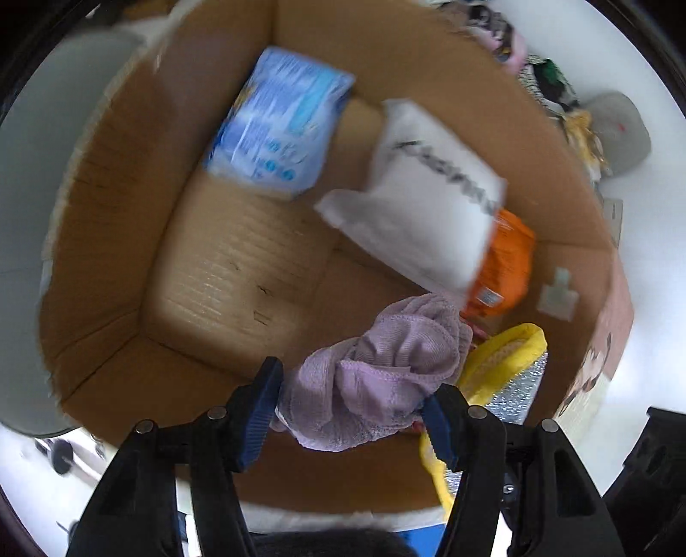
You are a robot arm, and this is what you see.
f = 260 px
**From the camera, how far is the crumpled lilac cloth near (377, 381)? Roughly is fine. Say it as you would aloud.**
ninety-one millimetres

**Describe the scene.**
A wrist or hand-held camera looks down into an open cardboard box, with a black two-fingered gripper at the bottom of the view. The gripper's fingers are around a bunched-up, purplish cloth. Several packets and a yellow-edged item with a silvery, glittery surface are also in or by the box.

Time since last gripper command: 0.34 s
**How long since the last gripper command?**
0.34 s

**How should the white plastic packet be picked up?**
Gently pinch it by an edge.

